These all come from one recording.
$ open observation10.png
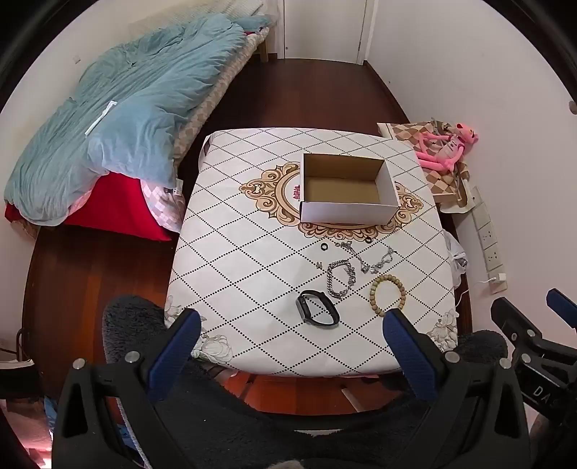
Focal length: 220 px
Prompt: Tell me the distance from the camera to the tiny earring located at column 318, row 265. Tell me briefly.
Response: 0.388 meters.

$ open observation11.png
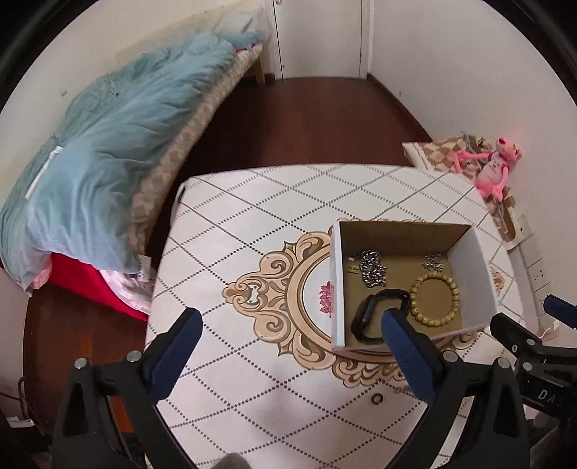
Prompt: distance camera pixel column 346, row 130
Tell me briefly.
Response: About 1.183 meters from the camera.

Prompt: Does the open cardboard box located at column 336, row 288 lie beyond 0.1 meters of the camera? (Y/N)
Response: Y

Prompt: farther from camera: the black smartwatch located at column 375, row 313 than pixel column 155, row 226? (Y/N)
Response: N

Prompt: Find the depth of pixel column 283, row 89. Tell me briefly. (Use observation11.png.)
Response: Roughly 1.605 meters.

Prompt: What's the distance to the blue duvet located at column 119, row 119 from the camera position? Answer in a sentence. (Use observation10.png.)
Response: That's 0.361 meters.

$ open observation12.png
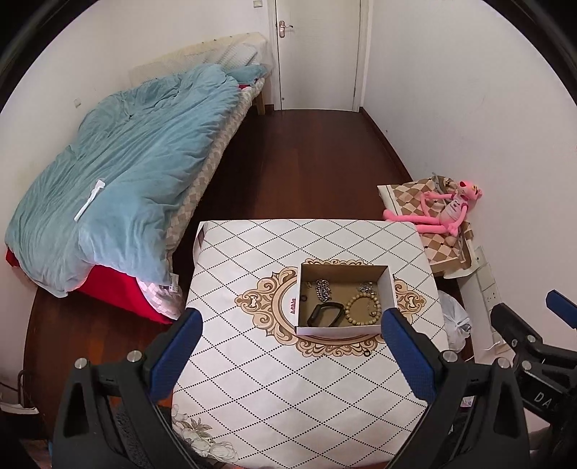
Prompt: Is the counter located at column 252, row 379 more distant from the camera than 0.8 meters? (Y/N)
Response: N

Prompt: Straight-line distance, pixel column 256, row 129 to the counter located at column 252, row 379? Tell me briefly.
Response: Roughly 2.003 meters in a straight line.

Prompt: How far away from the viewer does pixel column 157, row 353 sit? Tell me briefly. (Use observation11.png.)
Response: 0.068 meters or so.

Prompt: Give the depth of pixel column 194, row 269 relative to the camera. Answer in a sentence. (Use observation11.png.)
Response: It's 0.279 meters away.

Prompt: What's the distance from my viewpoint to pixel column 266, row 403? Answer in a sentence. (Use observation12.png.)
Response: Pixel column 266, row 403 sits about 0.322 meters away.

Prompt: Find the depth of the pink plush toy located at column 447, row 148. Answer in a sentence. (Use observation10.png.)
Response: It's about 0.720 meters away.

